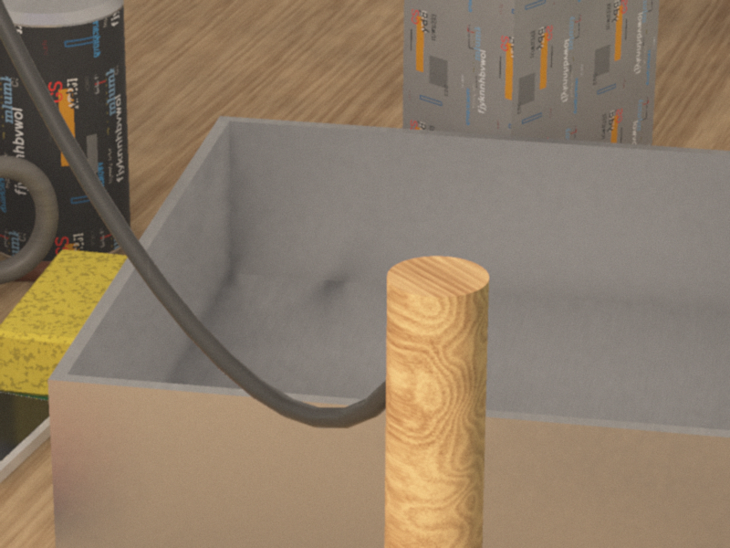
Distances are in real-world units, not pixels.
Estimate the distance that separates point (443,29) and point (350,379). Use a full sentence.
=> The direct distance between point (443,29) and point (350,379) works out to 18.8 centimetres.
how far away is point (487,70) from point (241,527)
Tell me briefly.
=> The distance separating point (241,527) and point (487,70) is roughly 32.2 centimetres.
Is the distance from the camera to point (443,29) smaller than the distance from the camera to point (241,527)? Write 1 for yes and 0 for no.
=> 0
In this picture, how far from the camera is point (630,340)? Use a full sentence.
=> Seen from the camera, point (630,340) lies at a depth of 118.9 centimetres.
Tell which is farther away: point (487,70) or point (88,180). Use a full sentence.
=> When point (487,70) and point (88,180) are compared by camera distance, the farther is point (487,70).
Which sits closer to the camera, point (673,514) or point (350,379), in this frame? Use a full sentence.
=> From the camera's viewpoint, the closer of point (673,514) and point (350,379) is point (673,514).
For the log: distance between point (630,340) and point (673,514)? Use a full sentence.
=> Taking depth into account, point (630,340) and point (673,514) are 23.6 centimetres apart.
